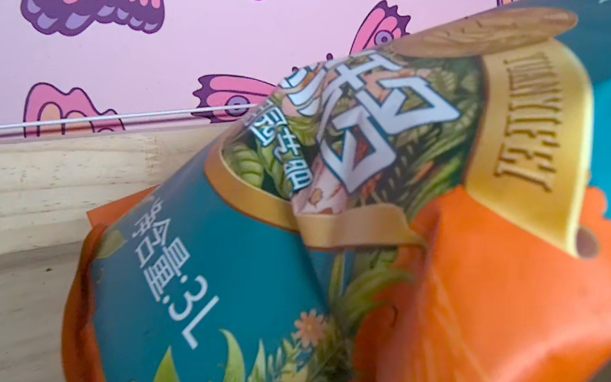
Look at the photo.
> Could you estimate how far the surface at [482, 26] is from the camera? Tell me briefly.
Looking through the camera, the surface at [482, 26] is about 115 mm away.
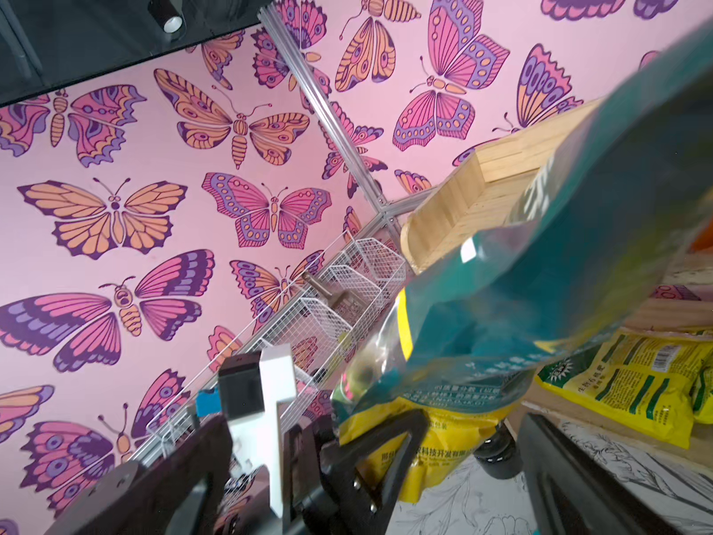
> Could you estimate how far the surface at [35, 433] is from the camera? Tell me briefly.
Looking through the camera, the surface at [35, 433] is about 511 mm away.
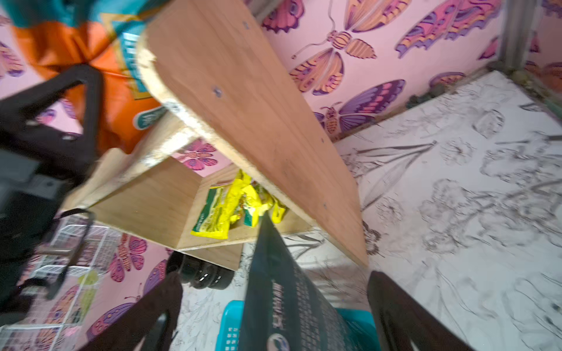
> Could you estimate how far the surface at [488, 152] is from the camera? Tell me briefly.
Looking through the camera, the surface at [488, 152] is about 383 mm away.
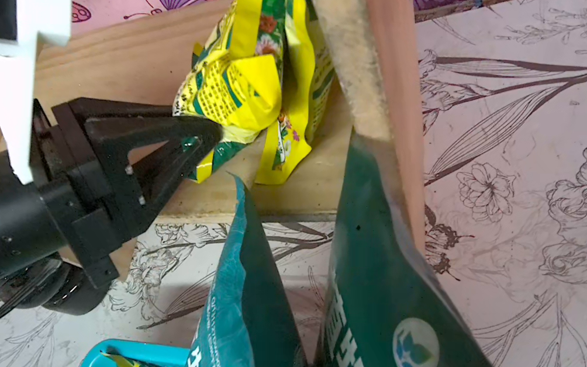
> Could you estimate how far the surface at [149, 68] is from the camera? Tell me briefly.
Looking through the camera, the surface at [149, 68] is about 346 mm away.
